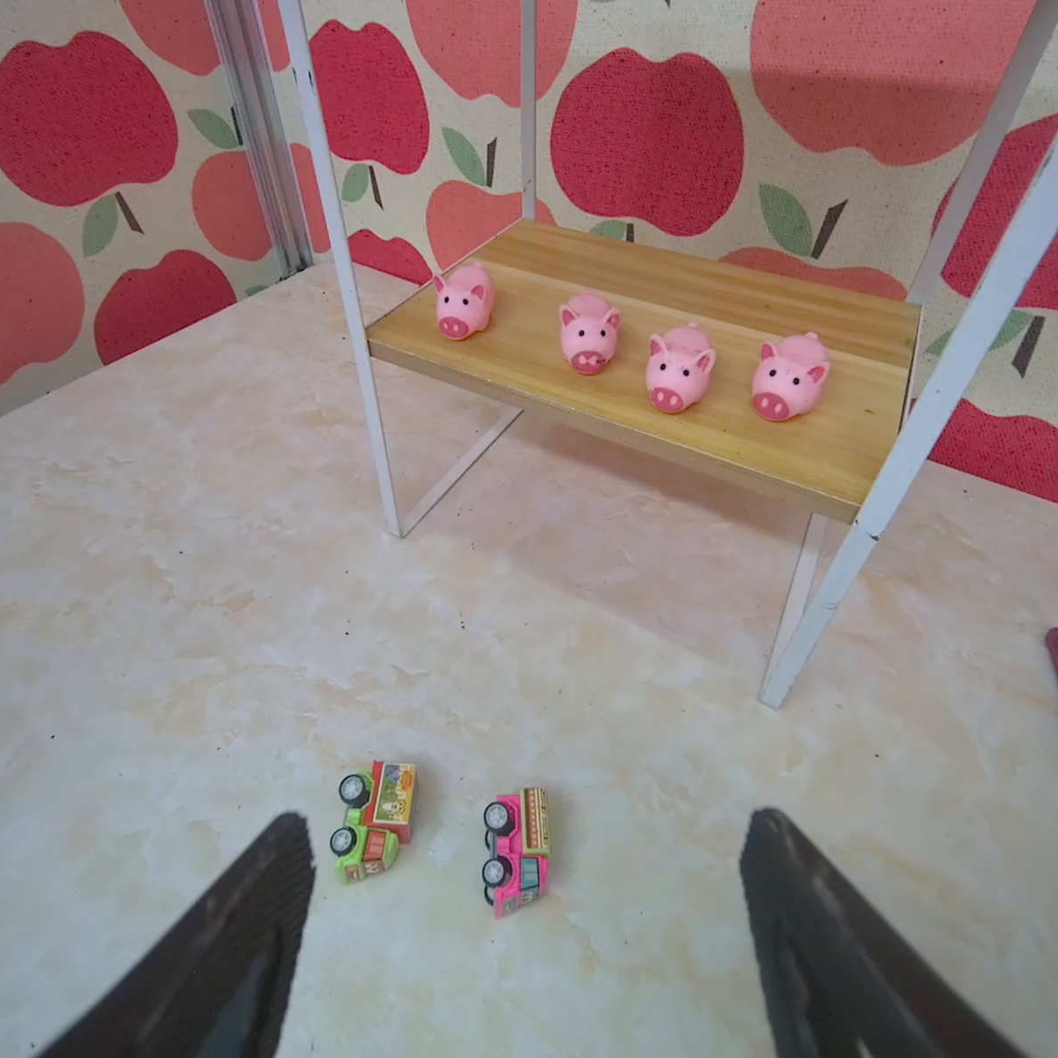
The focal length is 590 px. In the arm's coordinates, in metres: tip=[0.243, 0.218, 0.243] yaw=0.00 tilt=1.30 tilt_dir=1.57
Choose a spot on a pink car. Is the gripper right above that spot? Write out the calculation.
Pink car: at (519, 860)
Where the gripper would land: below the picture
Error right in the picture ≈ -0.004 m
Error up in the picture ≈ 0.066 m
Picture right, in the arm's axes = (cos(yaw), sin(yaw)) = (cos(0.00), sin(0.00)) = (1.000, 0.000)
Picture up, in the arm's axes = (-sin(yaw), cos(yaw)) = (0.000, 1.000)
Move = error right * picture right + error up * picture up = -0.004 * (1.000, 0.000) + 0.066 * (0.000, 1.000) = (-0.004, 0.066) m
New position = tip + move = (0.243, 0.218) + (-0.004, 0.066) = (0.239, 0.284) m
Length of the move = sqrt((-0.004)^2 + 0.066^2) = 0.066 m
Lined up (within 0.02 m)? 0.066 >= 0.02, so no
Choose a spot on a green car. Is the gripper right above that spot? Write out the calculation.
Green car: at (374, 834)
Where the gripper would land: below the picture
Error right in the picture ≈ -0.075 m
Error up in the picture ≈ 0.078 m
Picture right, in the arm's axes = (cos(yaw), sin(yaw)) = (cos(0.00), sin(0.00)) = (1.000, 0.000)
Picture up, in the arm's axes = (-sin(yaw), cos(yaw)) = (0.000, 1.000)
Move = error right * picture right + error up * picture up = -0.075 * (1.000, 0.000) + 0.078 * (0.000, 1.000) = (-0.075, 0.078) m
New position = tip + move = (0.243, 0.218) + (-0.075, 0.078) = (0.168, 0.296) m
Length of the move = sqrt((-0.075)^2 + 0.078^2) = 0.108 m
Lined up (within 0.02 m)? 0.108 >= 0.02, so no
